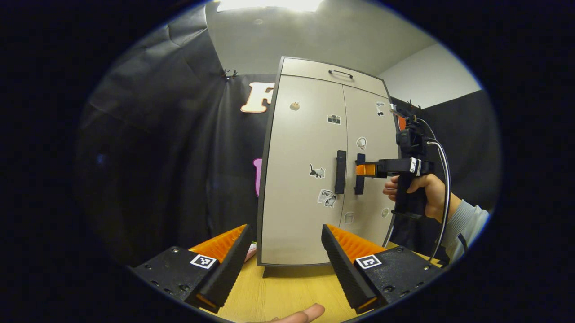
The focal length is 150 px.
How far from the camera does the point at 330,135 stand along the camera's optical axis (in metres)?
0.430

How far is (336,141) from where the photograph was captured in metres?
0.430

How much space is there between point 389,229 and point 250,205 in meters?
0.742

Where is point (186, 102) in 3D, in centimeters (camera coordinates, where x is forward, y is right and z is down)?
(46.7, -44.8, -31.1)

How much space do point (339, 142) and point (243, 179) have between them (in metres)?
0.589

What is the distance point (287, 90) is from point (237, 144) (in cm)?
49.4

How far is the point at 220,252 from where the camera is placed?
3.23 inches

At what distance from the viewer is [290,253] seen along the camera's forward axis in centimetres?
40.1

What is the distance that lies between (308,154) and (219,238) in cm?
35.5

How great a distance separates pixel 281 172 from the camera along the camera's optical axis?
407 millimetres

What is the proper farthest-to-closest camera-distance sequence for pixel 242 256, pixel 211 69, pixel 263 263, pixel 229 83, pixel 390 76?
pixel 390 76, pixel 229 83, pixel 211 69, pixel 263 263, pixel 242 256

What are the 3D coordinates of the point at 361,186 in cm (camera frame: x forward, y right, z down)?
(40.3, 23.3, 8.2)

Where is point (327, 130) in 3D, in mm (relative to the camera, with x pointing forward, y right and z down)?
(431, 128, -119)

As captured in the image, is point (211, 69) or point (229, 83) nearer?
point (211, 69)

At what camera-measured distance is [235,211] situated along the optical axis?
78.6 centimetres

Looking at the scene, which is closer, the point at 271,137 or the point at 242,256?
the point at 242,256

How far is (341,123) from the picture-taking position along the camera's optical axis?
0.439m

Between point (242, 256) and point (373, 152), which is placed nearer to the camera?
point (242, 256)

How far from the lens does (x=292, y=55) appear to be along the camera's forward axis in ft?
4.239

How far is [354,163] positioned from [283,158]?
9.06 inches

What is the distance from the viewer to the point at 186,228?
1.738 feet

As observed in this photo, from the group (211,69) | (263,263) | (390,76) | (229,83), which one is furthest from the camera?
(390,76)

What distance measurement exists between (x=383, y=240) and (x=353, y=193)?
325mm
